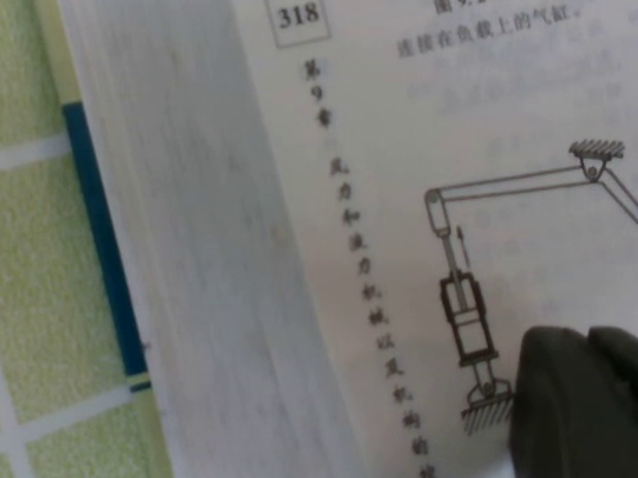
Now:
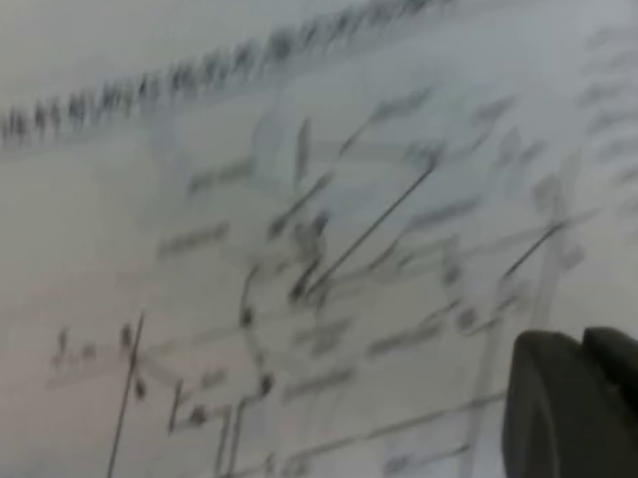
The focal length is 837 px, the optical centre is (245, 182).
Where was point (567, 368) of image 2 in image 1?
on the gripper
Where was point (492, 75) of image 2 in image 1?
out of view
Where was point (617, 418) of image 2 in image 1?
on the gripper
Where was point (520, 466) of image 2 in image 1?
on the gripper
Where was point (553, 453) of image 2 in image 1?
on the gripper
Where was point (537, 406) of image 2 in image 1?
on the gripper
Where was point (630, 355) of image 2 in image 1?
on the gripper
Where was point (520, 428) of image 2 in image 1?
on the gripper
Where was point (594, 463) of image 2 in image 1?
on the gripper
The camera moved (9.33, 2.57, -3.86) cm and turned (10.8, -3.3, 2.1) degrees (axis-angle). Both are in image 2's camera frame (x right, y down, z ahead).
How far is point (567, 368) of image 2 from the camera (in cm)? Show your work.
In image 1: it moves with the camera, so can't triangulate
Depth ~ 9.7 cm
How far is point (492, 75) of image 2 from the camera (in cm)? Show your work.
In image 1: out of view, so can't triangulate
Depth ~ 18.9 cm
